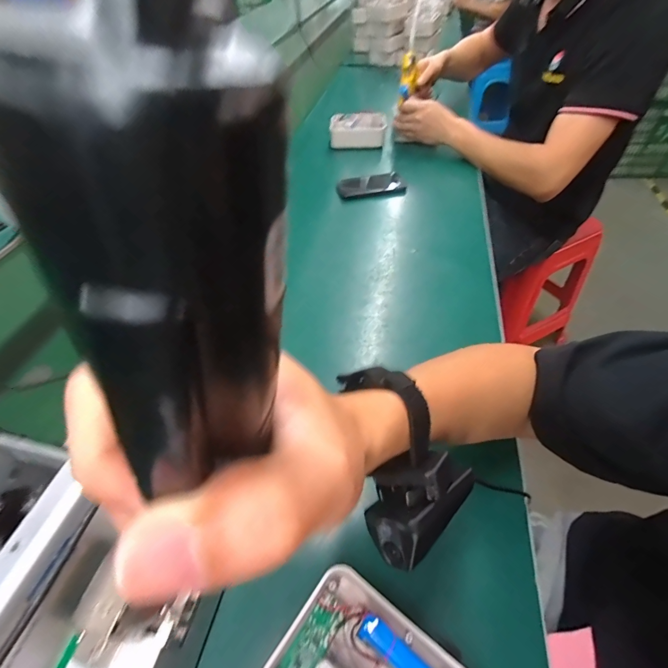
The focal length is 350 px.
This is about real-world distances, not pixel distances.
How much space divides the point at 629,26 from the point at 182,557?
955mm

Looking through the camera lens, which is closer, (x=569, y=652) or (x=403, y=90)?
(x=569, y=652)

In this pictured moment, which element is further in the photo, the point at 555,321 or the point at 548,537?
the point at 555,321

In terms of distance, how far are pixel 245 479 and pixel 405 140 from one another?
2.905 ft

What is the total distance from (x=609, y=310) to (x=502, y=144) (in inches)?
48.63

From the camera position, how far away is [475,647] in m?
0.266

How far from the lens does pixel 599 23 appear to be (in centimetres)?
62.3

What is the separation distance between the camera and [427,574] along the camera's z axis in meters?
0.296

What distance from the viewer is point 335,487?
95 mm

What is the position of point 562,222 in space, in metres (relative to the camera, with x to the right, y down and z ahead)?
(0.549, -0.268, 0.852)

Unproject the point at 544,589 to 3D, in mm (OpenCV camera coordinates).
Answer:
(203, 246, 341)

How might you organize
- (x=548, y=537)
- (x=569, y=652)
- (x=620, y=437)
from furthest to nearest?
1. (x=548, y=537)
2. (x=569, y=652)
3. (x=620, y=437)

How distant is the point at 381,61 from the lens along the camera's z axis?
1.167 m

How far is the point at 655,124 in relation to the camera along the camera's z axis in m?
1.622

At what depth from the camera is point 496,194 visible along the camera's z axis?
830 millimetres

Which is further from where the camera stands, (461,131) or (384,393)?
(461,131)

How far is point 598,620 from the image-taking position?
30.6cm

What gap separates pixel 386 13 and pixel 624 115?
87.0 cm

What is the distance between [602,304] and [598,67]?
115.2 centimetres

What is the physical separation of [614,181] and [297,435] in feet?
7.322

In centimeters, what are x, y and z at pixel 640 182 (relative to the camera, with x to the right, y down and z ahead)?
(145.7, -72.1, 168.2)

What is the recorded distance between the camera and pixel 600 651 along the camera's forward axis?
29.7 centimetres

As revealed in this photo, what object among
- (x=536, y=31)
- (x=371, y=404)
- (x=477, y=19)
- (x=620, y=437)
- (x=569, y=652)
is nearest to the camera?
(x=371, y=404)
